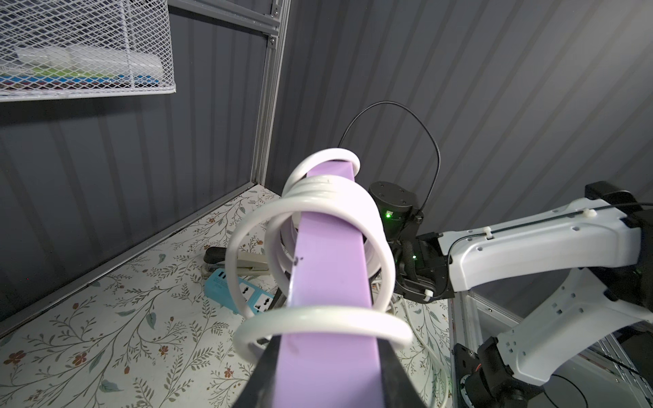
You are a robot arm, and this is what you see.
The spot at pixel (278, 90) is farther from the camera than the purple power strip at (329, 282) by 0.614 meters.
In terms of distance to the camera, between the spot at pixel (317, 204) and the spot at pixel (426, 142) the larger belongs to the spot at pixel (426, 142).
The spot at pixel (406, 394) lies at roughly 0.059 meters from the camera.
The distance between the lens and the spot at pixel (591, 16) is 0.410 meters.
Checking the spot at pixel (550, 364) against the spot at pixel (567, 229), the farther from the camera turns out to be the spot at pixel (550, 364).
